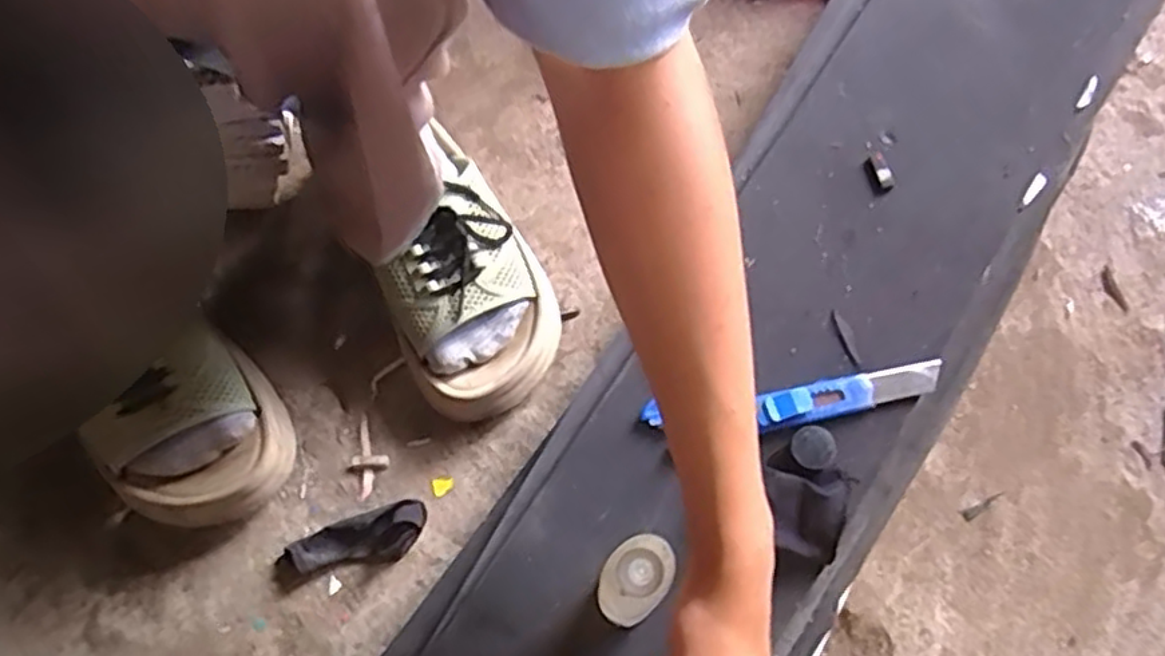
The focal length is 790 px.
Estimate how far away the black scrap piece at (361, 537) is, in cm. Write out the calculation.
Opposite edges: (278, 564), (427, 514)
Actual size ≈ 9.5 cm
Size in the image = √((427 − 278)² + (564 − 514)²) = 157 px
Depth = focal length × actual size / size in the image = 790 × 9.5 / 157 = 47.8 cm
